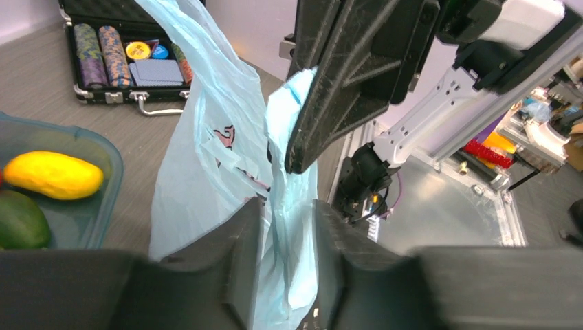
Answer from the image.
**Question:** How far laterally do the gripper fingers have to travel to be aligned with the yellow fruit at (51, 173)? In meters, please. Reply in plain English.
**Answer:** Taken left-right from the claw, the yellow fruit at (51, 173) is located 0.329 m to the left.

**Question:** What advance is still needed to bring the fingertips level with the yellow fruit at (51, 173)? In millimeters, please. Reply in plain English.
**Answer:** In the pointing direction, the distance still to close between the jaws and the yellow fruit at (51, 173) is 173 mm.

